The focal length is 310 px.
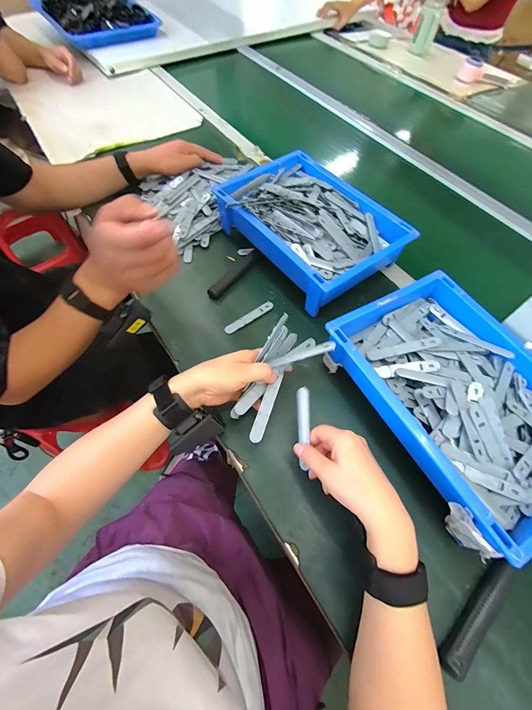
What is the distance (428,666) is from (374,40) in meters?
1.757

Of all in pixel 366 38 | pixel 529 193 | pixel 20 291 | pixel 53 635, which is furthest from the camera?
pixel 529 193

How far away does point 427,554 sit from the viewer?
0.361 m

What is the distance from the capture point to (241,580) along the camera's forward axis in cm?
47.9

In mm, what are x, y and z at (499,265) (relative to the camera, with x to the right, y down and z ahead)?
(1173, -449, 1538)

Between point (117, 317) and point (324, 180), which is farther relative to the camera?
point (324, 180)

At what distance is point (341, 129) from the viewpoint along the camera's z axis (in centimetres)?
185.1

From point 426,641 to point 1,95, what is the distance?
6.122ft

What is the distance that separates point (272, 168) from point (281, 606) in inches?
29.49

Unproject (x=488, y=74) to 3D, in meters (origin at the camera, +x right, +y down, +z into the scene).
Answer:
(0.744, -0.937, 1.025)

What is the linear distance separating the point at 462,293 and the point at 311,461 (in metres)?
0.326

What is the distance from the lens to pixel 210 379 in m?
0.358

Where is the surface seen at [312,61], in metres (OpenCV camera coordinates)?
(0.182, -1.145, 1.195)

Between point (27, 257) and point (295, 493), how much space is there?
6.232ft

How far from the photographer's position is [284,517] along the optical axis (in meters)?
0.368

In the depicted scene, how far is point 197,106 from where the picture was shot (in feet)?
2.835

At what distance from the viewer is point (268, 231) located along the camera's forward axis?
1.653ft

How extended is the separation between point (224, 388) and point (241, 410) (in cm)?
4.1

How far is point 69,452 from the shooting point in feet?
1.123

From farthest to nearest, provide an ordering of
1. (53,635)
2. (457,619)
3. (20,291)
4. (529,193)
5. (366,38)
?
(529,193) > (366,38) > (20,291) > (457,619) > (53,635)

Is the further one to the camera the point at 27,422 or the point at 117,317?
the point at 27,422

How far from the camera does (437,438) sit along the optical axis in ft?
1.181

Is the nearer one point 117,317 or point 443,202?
point 117,317
